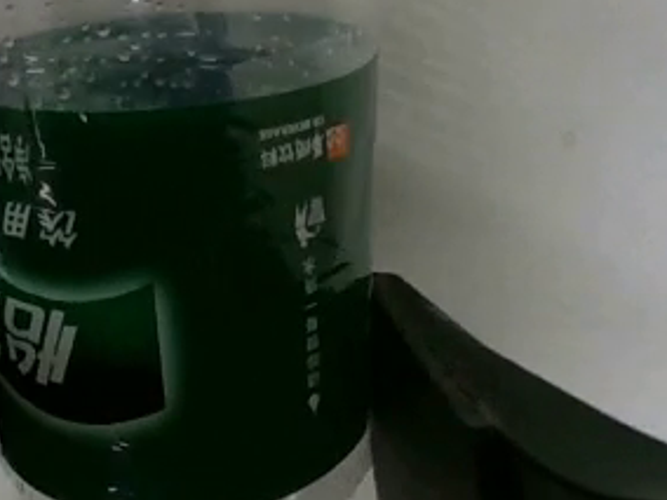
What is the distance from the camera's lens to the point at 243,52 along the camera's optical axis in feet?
0.348

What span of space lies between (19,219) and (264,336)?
1.31 inches

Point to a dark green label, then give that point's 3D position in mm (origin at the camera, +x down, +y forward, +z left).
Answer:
(153,299), at (6, 109, 22)

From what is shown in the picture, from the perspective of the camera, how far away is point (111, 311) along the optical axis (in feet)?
0.359

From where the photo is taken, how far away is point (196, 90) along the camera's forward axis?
0.103 metres

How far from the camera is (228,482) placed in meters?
0.120

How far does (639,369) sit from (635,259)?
22mm

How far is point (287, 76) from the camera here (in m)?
0.107

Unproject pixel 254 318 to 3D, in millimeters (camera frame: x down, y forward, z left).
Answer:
(8, 113, 10)

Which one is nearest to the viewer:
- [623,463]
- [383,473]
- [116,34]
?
[623,463]

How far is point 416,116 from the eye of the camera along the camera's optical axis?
6.38 inches

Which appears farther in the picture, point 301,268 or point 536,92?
point 536,92

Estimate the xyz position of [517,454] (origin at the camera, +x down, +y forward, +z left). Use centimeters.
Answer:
(1.7, 8.0, -1.5)

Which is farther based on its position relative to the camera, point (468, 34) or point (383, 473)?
point (468, 34)

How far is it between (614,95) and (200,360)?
89 millimetres

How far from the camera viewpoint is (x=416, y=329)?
0.119 metres

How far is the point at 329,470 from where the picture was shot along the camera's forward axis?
0.431 feet
